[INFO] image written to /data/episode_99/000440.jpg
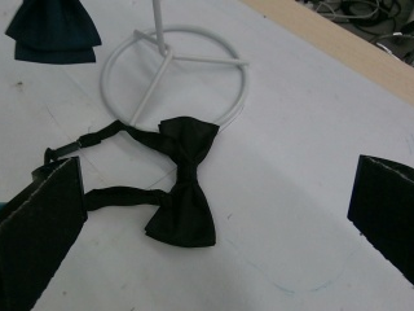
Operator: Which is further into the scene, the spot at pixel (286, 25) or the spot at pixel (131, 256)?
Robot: the spot at pixel (286, 25)
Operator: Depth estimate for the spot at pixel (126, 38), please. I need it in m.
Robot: 0.288 m
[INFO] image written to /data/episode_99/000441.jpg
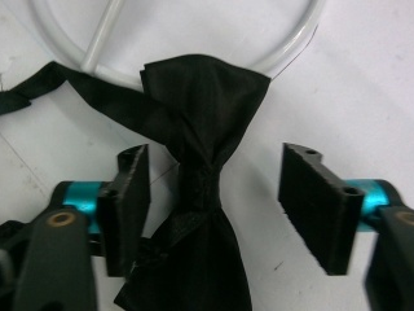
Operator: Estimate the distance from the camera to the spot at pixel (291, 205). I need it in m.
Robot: 0.088 m
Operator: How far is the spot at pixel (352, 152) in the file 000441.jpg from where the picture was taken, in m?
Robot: 0.117 m
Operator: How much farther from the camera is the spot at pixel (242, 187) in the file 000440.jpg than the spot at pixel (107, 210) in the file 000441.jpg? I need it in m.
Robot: 0.153 m
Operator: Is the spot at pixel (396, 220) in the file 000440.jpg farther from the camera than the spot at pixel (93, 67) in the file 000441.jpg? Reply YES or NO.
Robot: NO
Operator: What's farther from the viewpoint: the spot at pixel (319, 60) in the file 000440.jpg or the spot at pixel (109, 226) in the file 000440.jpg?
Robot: the spot at pixel (319, 60) in the file 000440.jpg
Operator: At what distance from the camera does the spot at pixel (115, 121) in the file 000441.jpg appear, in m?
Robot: 0.105 m
